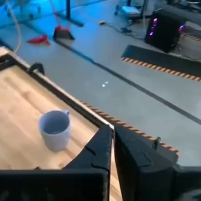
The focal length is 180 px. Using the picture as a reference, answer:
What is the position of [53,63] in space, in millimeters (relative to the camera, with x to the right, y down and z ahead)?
(-628, -485, 2392)

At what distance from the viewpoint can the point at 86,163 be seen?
0.061m

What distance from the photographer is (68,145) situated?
1.861ft

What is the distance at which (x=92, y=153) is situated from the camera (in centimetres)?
6.8

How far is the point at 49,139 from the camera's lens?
0.489 meters

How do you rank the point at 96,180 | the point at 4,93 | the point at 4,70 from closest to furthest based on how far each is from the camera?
the point at 96,180 < the point at 4,93 < the point at 4,70

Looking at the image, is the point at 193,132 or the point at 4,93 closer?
the point at 4,93

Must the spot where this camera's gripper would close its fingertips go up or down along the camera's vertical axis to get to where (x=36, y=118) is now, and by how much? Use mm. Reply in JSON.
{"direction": "down", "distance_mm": 45}

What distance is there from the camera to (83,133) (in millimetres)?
605

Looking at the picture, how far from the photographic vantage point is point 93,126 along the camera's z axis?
63.0 centimetres

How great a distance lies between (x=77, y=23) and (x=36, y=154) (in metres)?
3.257

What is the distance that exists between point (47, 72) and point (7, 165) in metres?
1.884

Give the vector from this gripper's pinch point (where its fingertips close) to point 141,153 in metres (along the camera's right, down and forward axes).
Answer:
(0.008, 0.002, -0.041)

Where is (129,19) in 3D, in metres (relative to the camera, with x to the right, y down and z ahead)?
(0.561, -1.592, 3.563)

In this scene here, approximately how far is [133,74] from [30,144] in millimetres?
2013

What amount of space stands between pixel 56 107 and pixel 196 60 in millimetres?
2760

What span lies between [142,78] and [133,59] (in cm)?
43.9

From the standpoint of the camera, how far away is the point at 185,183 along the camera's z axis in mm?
36

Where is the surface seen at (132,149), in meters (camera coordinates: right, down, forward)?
(0.012, 0.019, 0.072)

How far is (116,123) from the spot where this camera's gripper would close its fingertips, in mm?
1650

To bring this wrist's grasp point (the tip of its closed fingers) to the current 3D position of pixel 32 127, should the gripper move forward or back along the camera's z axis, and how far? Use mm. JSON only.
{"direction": "forward", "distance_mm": 489}

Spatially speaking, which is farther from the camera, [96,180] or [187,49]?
[187,49]

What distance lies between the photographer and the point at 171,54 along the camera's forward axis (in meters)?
2.877

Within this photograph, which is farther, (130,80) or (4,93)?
(130,80)

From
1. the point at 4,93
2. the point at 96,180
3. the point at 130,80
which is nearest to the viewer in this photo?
the point at 96,180

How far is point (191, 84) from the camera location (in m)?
2.375

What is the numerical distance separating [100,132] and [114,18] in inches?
157.16
